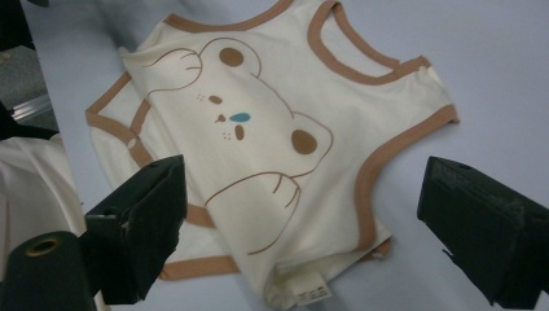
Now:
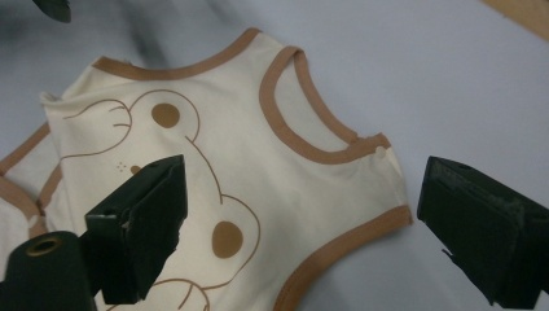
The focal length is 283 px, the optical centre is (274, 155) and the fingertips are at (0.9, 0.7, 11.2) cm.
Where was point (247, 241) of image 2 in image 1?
[321, 142]
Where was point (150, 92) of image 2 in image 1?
[215, 40]
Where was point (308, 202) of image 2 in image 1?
[366, 113]
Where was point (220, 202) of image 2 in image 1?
[292, 117]
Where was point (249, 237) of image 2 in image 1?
[322, 140]
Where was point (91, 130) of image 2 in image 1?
[168, 73]
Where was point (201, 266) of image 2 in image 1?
[286, 161]
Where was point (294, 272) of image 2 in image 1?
[366, 161]
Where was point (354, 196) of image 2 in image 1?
[405, 105]
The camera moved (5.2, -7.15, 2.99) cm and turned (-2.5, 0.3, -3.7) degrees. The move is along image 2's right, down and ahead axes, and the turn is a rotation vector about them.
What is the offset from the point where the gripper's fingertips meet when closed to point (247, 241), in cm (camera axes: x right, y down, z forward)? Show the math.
Match in image 1: (321, 142)
Lens distortion: small
Without the rotation = (321, 142) rotated by (2.5, -0.3, 3.7) degrees = (321, 133)
Parallax in y = 133 − 241 = -108 px
Pixels from centre = 133 − 155 = -22 px
Depth = (focal length × move down − pixels from centre × move ahead) / parallax = (283 × (-7.15) − (-22) × 2.99) / (-108) = (-2023.45 − (-65.78)) / (-108) = -1957.67 / (-108) = 18.1 cm
Right of the camera = (x − centre x) × depth / focal length = (247 − 274) × 18.1 / 283 = -1.7 cm
Down from the camera = (y − centre y) × depth / focal length = (241 − 155) × 18.1 / 283 = 5.5 cm
Offset = (right, down, depth) − fingertips = (-1.7, 5.5, 18.1) − (0.9, 0.7, 11.2) = (-2.6, 4.8, 6.9) cm
Between the fingers? no
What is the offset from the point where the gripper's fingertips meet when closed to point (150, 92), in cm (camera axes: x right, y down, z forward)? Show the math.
Match in image 1: (215, 40)
Lens distortion: small
Without the rotation = (215, 40) rotated by (2.5, -0.3, 3.7) degrees = (220, 21)
Parallax in y = 21 − 92 = -71 px
Pixels from centre = 21 − 155 = -134 px
Depth = (focal length × move down − pixels from centre × move ahead) / parallax = (283 × (-7.15) − (-134) × 2.99) / (-71) = (-2023.45 − (-400.66)) / (-71) = -1622.79 / (-71) = 22.9 cm
Right of the camera = (x − centre x) × depth / focal length = (150 − 274) × 22.9 / 283 = -10.0 cm
Down from the camera = (y − centre y) × depth / focal length = (92 − 155) × 22.9 / 283 = -5.1 cm
Offset = (right, down, depth) − fingertips = (-10.0, -5.1, 22.9) − (0.9, 0.7, 11.2) = (-10.9, -5.8, 11.7) cm
Between the fingers? no
